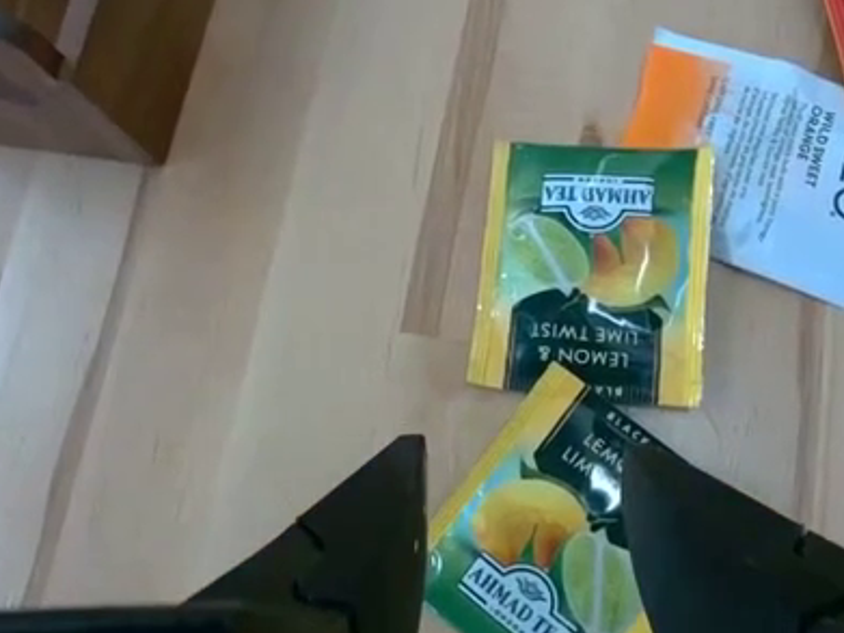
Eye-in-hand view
how far to strafe and how far to raise or lower to aim at the yellow-green sachets at (599, 275)
No need to be exact. Tell me briefly. 0.03 m right and 0.01 m up to line up with the yellow-green sachets at (599, 275).
Please estimate how far the yellow-green sachets at (599, 275) lies ahead of the gripper tips along its pointing axis. No need to be exact. Tell me briefly. Roughly 0.10 m ahead of the tips.
